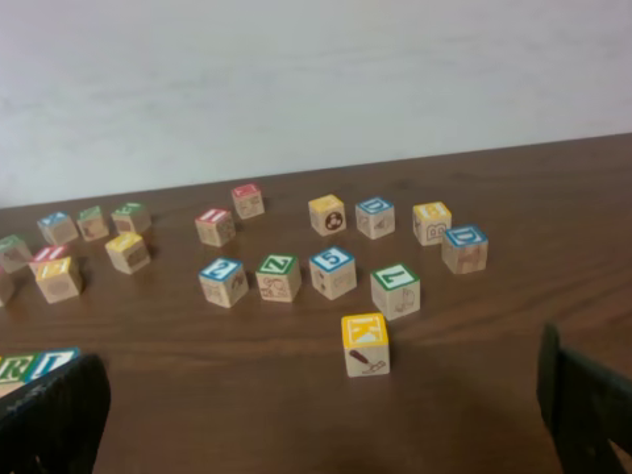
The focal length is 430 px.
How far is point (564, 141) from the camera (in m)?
0.608
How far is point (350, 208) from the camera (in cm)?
50.8
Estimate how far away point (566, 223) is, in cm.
43.2
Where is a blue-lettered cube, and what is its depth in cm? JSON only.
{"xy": [333, 262], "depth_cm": 36.8}
